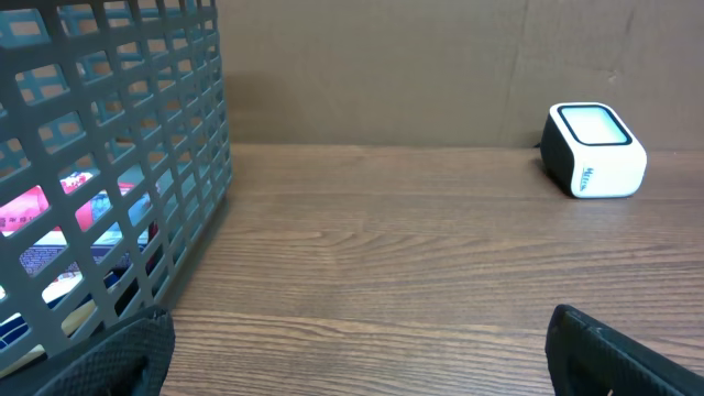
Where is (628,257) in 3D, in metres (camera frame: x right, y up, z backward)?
(0.279, -0.060, -0.359)

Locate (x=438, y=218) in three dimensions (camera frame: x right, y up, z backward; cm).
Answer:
(10.1, -2.3, -42.9)

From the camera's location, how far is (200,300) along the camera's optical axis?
327 mm

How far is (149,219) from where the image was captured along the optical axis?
0.25 m

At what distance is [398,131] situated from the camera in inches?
24.36

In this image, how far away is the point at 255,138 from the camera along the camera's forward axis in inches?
25.72

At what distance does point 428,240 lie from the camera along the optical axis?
394mm

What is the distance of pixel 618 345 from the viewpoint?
6.9 cm

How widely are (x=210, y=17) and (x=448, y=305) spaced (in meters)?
0.34

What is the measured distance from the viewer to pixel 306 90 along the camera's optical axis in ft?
1.97

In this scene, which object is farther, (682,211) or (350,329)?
(682,211)

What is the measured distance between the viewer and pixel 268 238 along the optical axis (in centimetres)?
40.6

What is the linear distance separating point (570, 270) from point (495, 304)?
95 millimetres

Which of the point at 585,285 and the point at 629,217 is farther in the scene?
the point at 629,217

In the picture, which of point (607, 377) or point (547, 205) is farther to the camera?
point (547, 205)

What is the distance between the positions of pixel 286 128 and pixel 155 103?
1.296 ft

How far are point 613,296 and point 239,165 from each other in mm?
509
